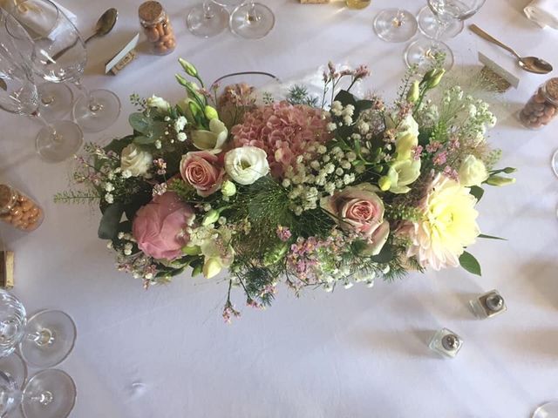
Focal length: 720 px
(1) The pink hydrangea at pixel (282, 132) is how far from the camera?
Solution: About 88.6 cm.
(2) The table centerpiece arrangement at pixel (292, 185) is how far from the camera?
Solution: About 87.4 cm.
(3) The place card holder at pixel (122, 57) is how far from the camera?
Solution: About 113.8 cm.
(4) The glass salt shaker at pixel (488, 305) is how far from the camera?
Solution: About 102.2 cm.
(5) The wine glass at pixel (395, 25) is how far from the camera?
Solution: About 117.7 cm.
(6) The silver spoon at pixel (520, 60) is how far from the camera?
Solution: About 113.9 cm.
